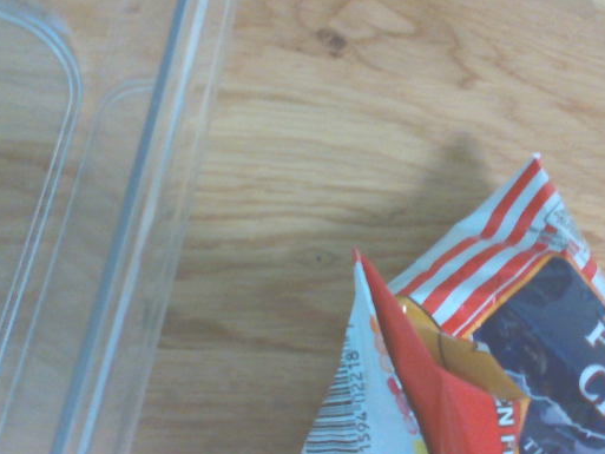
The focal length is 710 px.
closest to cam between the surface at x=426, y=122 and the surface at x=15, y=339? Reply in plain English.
In the comparison between the surface at x=426, y=122 and the surface at x=15, y=339, the closer to the camera is the surface at x=15, y=339.

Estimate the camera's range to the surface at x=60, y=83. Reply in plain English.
Relative to the camera, the surface at x=60, y=83 sits at a depth of 0.218 meters.

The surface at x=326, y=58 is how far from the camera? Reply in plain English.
Relative to the camera, the surface at x=326, y=58 sits at a depth of 0.258 meters.

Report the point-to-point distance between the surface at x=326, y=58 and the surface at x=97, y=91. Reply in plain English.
Going straight from the surface at x=326, y=58 to the surface at x=97, y=91 covers 0.083 meters.

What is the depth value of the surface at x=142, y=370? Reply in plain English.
Seen from the camera, the surface at x=142, y=370 lies at a depth of 0.205 meters.

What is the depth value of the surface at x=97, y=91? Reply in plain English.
The image puts the surface at x=97, y=91 at a depth of 0.222 meters.

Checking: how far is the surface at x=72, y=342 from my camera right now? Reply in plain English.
The range from the camera to the surface at x=72, y=342 is 0.199 meters.

